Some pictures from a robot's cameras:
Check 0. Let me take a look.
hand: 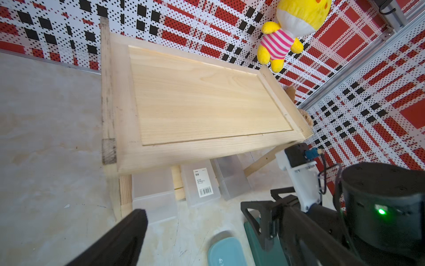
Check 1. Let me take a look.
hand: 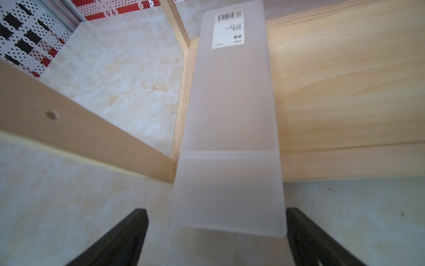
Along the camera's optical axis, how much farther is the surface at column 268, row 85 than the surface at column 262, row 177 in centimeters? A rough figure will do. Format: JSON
{"result_cm": 3}

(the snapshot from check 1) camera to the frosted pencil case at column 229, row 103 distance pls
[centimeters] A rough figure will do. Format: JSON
{"result_cm": 12}

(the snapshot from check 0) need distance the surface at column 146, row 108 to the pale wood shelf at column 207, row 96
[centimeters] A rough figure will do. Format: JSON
{"result_cm": 9}

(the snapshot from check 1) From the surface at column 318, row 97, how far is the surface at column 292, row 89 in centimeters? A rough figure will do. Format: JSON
{"result_cm": 2}

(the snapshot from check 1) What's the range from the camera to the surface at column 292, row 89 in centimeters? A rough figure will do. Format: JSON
{"result_cm": 15}

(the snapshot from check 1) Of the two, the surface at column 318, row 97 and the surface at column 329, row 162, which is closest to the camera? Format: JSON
{"result": "surface at column 329, row 162"}

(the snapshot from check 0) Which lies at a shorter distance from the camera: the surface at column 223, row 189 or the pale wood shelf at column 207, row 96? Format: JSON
{"result": "pale wood shelf at column 207, row 96"}

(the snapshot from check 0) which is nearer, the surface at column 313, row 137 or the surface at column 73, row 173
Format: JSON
{"result": "surface at column 73, row 173"}

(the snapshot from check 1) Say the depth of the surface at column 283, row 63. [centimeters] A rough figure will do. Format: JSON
{"result_cm": 16}

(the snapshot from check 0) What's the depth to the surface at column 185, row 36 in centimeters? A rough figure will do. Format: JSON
{"result_cm": 43}

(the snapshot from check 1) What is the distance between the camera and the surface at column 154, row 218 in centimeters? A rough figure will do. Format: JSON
{"result_cm": 15}

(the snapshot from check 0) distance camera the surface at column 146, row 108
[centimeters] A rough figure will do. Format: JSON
{"result_cm": 16}

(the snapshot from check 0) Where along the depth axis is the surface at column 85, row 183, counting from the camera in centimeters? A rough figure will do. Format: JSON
{"result_cm": 27}

